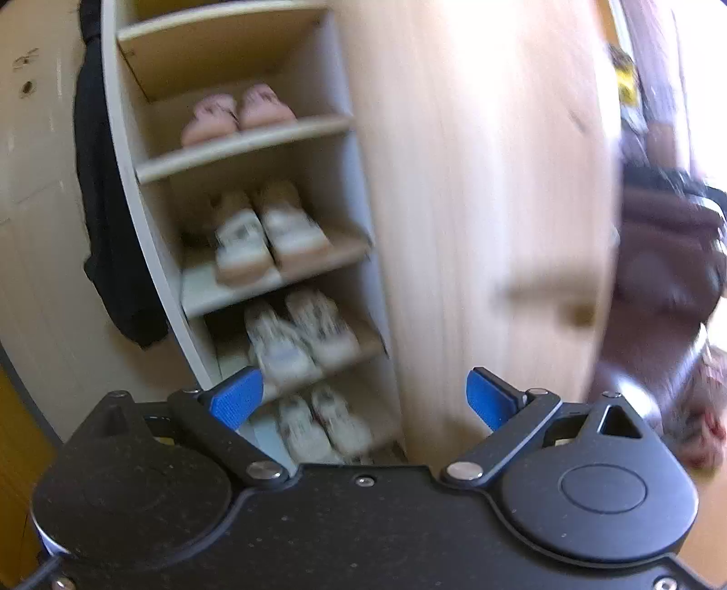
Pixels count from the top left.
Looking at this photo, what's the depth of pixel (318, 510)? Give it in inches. Estimated at 1.9 in.
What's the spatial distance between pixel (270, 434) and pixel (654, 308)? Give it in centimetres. Close to 106.0 cm.
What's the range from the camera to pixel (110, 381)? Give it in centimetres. Around 91.8 cm.
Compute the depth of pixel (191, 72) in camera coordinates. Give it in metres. It's about 0.392 m away.
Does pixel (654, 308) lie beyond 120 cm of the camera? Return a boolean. false
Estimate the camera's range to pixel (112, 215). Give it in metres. Approximately 0.527 m.
